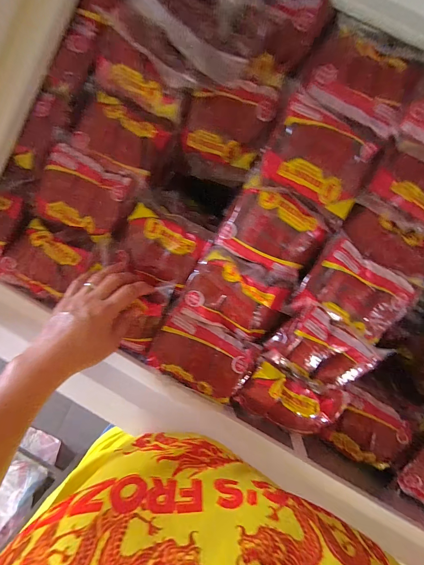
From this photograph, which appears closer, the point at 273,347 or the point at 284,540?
the point at 284,540

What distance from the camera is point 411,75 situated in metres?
0.329

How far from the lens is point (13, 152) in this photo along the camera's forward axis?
372 millimetres

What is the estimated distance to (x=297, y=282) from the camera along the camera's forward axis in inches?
13.79

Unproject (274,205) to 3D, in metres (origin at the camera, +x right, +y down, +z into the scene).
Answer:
(0.075, -0.093, 0.341)

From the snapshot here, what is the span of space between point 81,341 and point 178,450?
0.151m

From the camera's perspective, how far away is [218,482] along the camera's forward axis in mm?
218

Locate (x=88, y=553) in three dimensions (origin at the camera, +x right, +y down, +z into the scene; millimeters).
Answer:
(-69, 153, 153)

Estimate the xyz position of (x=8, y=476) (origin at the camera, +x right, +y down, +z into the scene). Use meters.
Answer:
(-0.812, 0.773, 1.088)

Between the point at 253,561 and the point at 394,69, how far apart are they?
48.3 cm

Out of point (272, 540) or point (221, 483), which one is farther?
point (221, 483)

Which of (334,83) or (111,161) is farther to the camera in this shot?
(111,161)

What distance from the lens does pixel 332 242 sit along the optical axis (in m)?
0.339

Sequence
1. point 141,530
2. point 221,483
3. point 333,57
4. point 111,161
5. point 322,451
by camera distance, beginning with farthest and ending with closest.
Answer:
point 322,451 > point 111,161 > point 333,57 > point 221,483 > point 141,530

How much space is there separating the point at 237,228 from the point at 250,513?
279 mm

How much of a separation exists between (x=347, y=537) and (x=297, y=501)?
0.120 ft

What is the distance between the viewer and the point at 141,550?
158mm

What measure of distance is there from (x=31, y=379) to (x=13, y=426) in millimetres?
47

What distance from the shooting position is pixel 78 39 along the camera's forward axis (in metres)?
0.364

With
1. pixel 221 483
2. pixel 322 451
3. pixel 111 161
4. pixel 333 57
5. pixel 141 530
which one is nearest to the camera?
pixel 141 530

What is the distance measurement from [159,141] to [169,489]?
0.407 meters

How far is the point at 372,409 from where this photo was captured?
16.62 inches

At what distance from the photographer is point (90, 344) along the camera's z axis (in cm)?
30.5
